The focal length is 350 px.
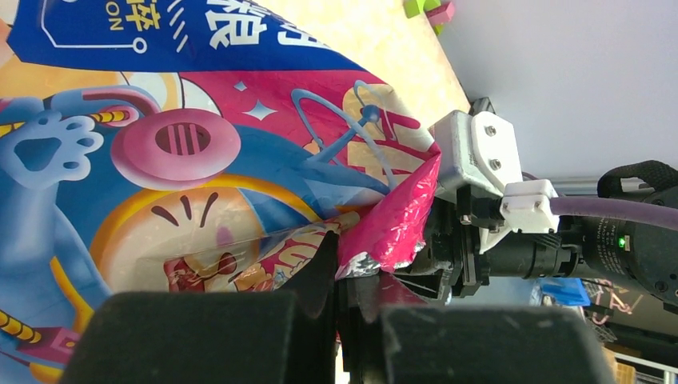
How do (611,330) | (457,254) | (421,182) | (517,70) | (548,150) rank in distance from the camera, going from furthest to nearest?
1. (611,330)
2. (548,150)
3. (517,70)
4. (457,254)
5. (421,182)

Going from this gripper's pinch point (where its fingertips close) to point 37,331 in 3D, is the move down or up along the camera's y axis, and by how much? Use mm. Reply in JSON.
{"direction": "down", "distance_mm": 32}

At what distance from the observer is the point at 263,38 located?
134 millimetres

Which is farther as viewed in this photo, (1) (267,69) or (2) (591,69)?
(2) (591,69)

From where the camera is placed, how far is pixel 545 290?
3.182ft

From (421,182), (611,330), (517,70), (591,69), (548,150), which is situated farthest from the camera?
(611,330)

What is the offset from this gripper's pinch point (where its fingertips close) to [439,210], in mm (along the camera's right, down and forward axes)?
(56, -9, 57)

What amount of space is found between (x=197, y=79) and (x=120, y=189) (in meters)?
0.05

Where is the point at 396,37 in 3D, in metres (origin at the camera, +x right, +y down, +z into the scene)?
(0.083, -0.251, 0.557)

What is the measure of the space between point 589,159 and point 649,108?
0.561 ft

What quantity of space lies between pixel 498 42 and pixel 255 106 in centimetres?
68.5

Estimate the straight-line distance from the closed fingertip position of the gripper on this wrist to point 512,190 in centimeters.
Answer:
8.0

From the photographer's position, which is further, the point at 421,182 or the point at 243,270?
the point at 243,270

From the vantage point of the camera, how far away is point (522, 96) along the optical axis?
0.74m

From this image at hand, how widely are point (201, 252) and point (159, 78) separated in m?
0.07

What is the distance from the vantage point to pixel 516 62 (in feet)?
2.27

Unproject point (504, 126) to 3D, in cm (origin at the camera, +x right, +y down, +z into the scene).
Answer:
(8.6, -3.5, 18.4)

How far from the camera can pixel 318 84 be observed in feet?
0.44

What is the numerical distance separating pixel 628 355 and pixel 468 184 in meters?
3.89

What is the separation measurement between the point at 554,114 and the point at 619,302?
3.23 metres

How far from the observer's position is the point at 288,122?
136 mm

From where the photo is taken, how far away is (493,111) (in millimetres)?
804

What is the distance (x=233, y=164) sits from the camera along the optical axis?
138 millimetres

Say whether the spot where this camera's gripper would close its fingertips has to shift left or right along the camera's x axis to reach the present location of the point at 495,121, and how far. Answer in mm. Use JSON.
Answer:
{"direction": "right", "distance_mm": 79}

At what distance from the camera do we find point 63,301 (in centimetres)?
12.8

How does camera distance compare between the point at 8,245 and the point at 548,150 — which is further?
the point at 548,150

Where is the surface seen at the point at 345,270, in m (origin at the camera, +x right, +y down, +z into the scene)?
(0.000, 0.022, 0.096)
